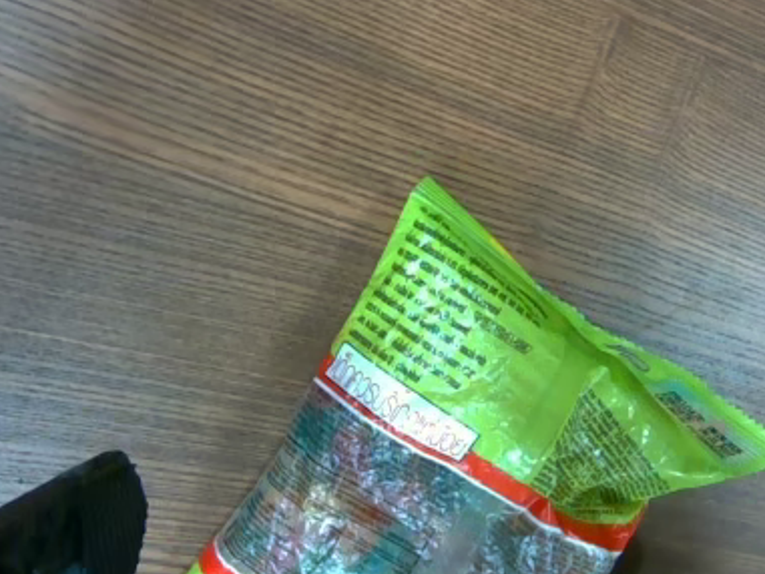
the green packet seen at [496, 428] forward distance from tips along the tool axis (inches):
3.1
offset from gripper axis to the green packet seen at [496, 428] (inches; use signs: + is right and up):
(0.3, -2.2)
